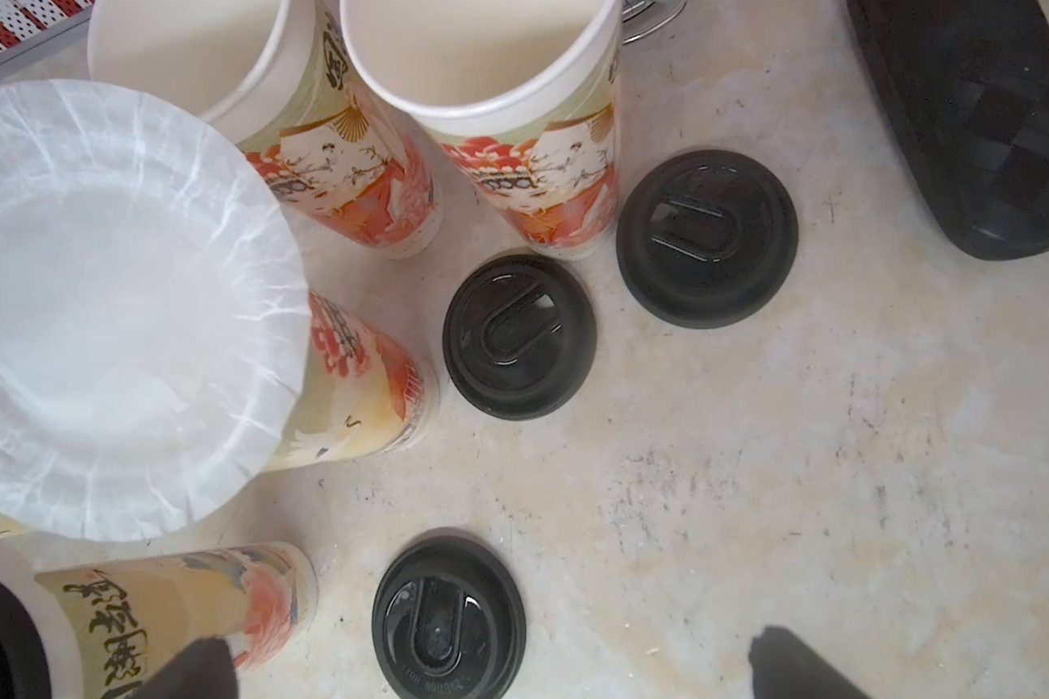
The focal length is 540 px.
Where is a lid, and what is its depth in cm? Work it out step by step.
Position in the image: (708, 218)
Endpoints: (618, 239), (797, 239)
Apparent size = 797 − 618 = 179 px
Physical size ≈ 8.7 cm
Depth = focal length × physical size ÷ apparent size = 540 × 8.7 ÷ 179 = 26.2 cm
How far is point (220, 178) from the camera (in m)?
0.15
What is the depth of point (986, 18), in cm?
23.8
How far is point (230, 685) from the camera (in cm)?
9.7
